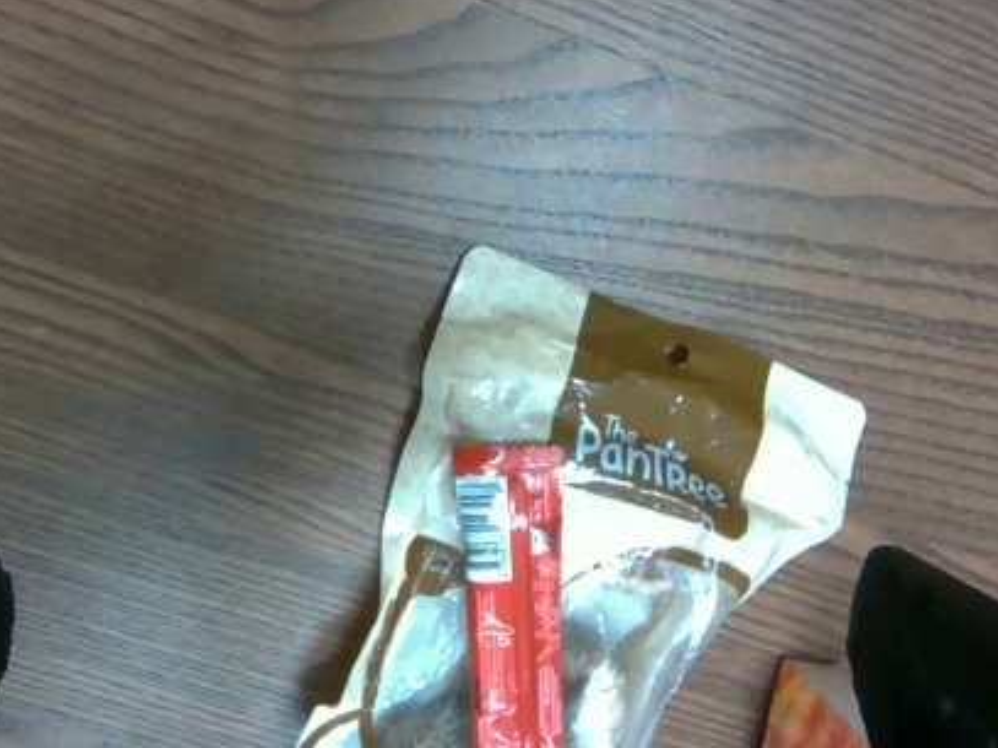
Turning the image 90 degrees clockwise, in which half would the snack bag at [702, 437] land, top or bottom?
a: top
b: bottom
b
Suppose I mirror this picture across its horizontal axis. Would the snack bag at [702, 437] then appear on the right or left?
a: left
b: right
b
